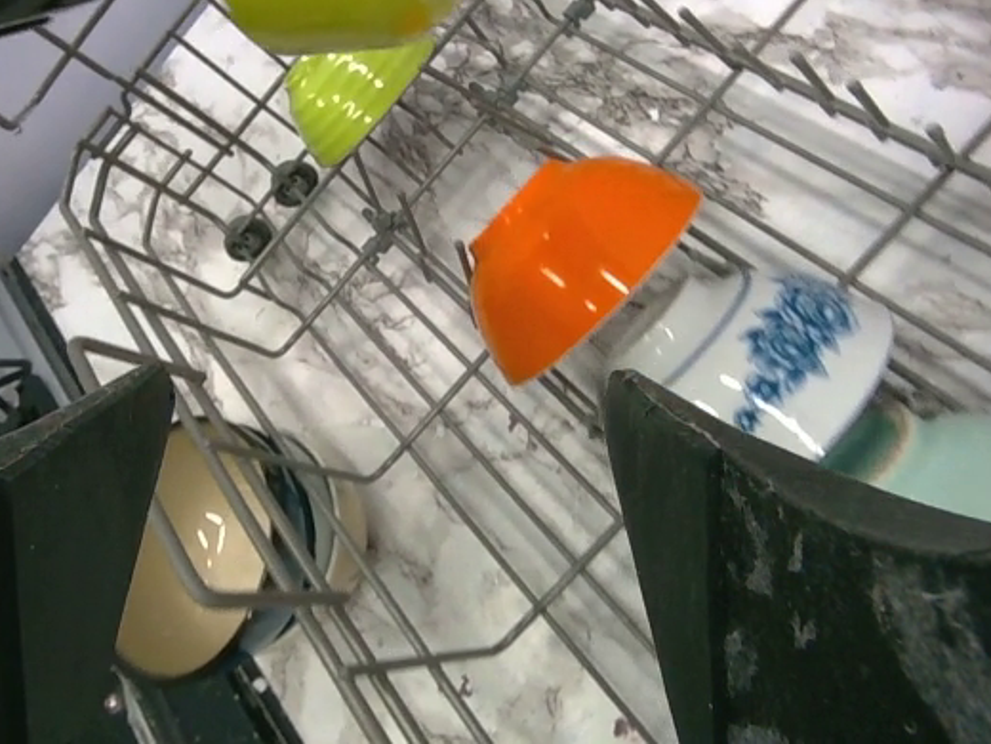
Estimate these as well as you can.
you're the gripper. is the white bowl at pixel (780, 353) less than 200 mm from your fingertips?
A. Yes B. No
A. Yes
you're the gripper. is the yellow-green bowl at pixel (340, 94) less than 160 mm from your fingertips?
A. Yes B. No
B. No
